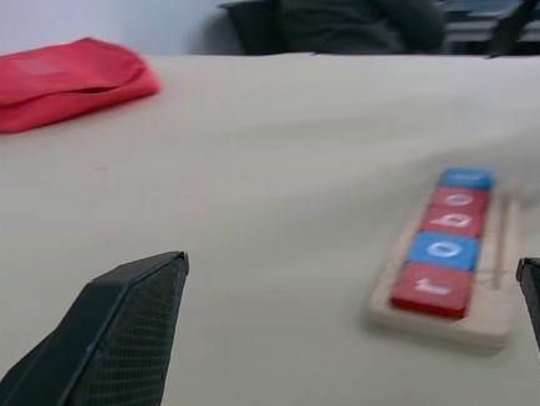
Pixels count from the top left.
The red block near column 426, row 289 is approximately 29 millimeters in width.
The red block near column 426, row 289 has a depth from the camera of 198 millimeters.
The depth of the blue block near column 432, row 248 is 224 millimeters.
